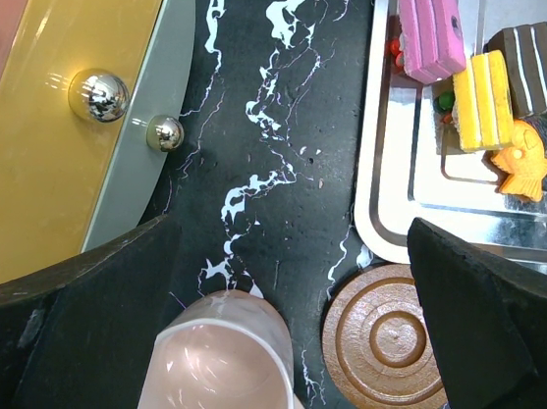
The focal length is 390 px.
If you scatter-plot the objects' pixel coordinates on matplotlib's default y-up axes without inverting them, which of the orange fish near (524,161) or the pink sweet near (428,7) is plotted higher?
the orange fish
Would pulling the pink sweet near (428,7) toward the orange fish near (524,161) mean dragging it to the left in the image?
no
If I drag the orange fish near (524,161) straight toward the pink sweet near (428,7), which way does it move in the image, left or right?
left
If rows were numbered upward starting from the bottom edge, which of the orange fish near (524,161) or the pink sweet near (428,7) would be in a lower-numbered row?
the orange fish
